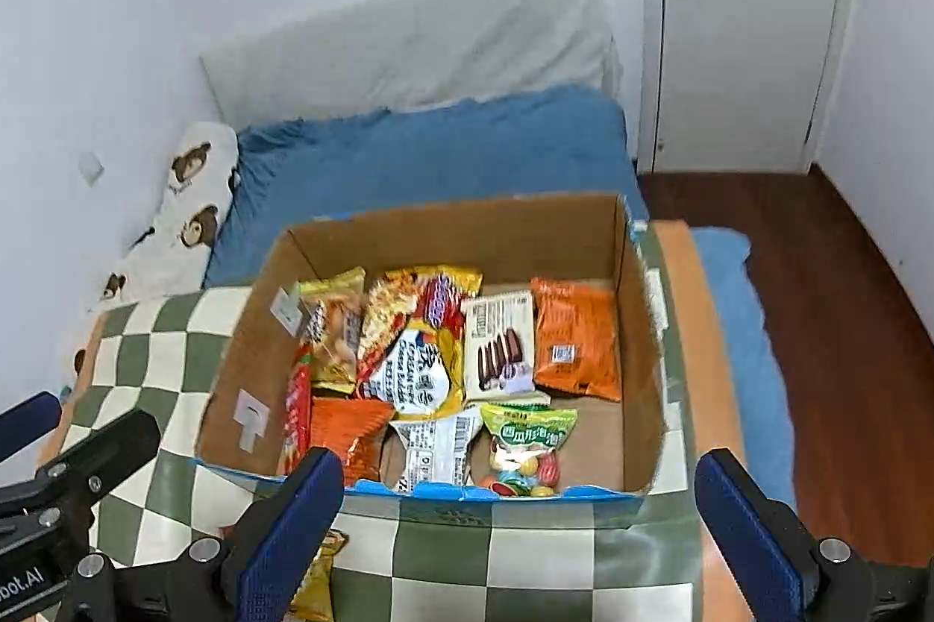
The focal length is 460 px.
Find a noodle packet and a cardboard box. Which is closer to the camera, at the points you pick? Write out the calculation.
Noodle packet: at (577, 361), depth ~ 36.7 cm
Cardboard box: at (559, 236), depth ~ 40.8 cm
Compare the depths: 36.7 < 40.8
Closer to the camera: noodle packet
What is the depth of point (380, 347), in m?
0.396
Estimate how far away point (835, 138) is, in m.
1.560
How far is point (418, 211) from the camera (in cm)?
39.5
